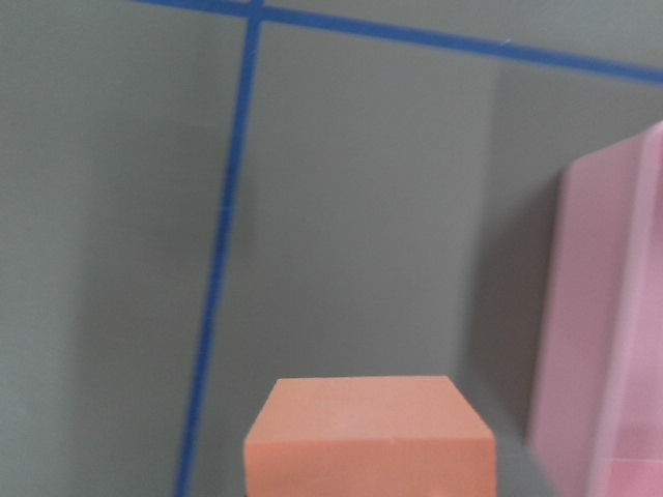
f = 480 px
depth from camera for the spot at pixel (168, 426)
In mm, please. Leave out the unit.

348

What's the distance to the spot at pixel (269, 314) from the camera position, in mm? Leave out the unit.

343

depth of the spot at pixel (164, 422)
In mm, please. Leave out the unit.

348

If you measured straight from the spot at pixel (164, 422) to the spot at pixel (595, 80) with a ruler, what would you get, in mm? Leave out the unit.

391

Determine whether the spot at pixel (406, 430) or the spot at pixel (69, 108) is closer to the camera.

spot at pixel (406, 430)

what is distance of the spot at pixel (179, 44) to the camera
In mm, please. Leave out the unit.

324

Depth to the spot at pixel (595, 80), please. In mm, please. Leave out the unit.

335

